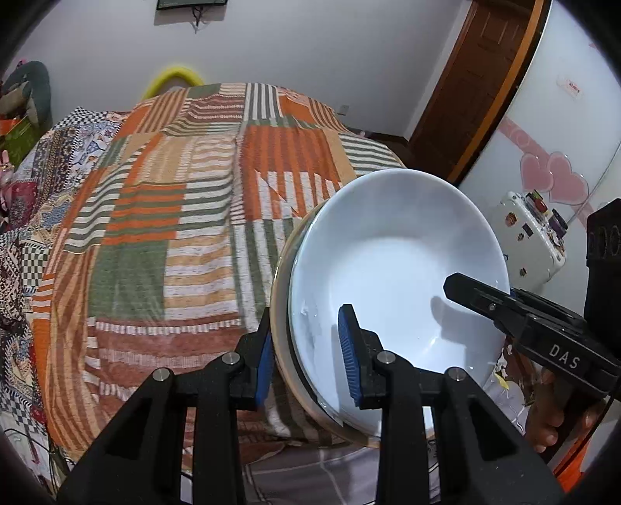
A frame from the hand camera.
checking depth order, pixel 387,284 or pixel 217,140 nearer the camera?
Pixel 387,284

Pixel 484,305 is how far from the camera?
10.8 cm

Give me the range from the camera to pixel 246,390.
6.7 cm

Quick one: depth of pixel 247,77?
116.6 cm

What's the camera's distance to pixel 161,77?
88.6 cm

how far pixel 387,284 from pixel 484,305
6.4 cm

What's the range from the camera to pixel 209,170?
33.7 cm

